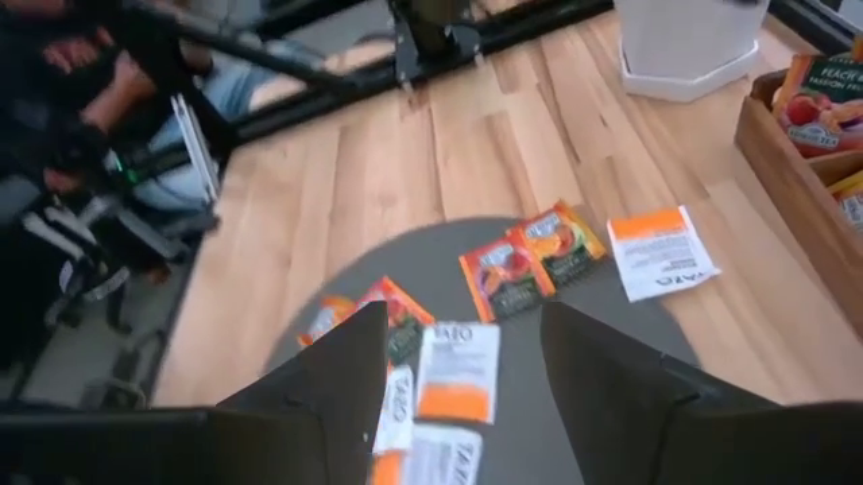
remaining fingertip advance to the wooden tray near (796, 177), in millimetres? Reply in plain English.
Moving straight along its axis, the tool tip reaches the level of the wooden tray near (796, 177) after 206 mm.
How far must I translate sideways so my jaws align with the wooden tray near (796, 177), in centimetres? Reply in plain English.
The left/right displacement of the wooden tray near (796, 177) relative to the tool tip is 25 cm right.
